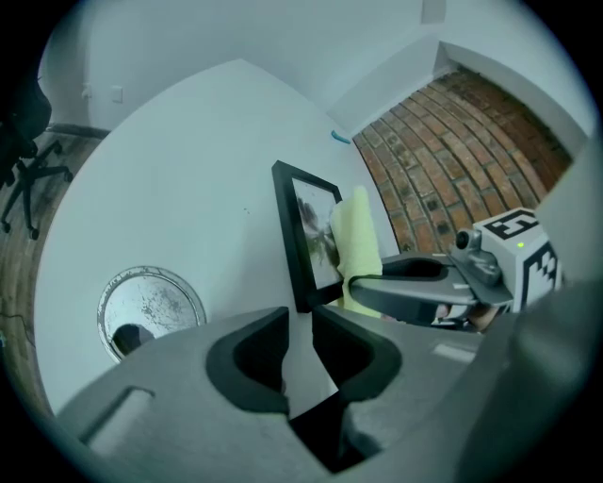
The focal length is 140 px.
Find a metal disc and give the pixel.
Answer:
(151, 307)

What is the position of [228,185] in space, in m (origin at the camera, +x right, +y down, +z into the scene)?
(-0.061, -0.046, 0.109)

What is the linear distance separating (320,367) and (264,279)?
0.321ft

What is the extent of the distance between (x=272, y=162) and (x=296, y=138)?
11.0 cm

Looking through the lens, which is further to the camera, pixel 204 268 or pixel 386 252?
pixel 386 252

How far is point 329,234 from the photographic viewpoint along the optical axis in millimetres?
162

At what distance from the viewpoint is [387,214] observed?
0.445 m

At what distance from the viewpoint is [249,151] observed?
137mm

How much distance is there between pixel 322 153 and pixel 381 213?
25.7cm

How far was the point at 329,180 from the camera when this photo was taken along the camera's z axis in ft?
0.769

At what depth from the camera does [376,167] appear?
1.644 ft

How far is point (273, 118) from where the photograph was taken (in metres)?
0.199

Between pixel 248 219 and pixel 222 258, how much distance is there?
0.039 metres

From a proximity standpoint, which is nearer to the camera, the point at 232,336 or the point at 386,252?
the point at 232,336

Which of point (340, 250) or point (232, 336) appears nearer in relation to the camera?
point (232, 336)

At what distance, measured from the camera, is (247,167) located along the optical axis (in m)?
0.129

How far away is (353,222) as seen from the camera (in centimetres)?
12.3

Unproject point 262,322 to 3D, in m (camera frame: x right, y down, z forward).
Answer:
(-0.024, 0.052, 0.080)
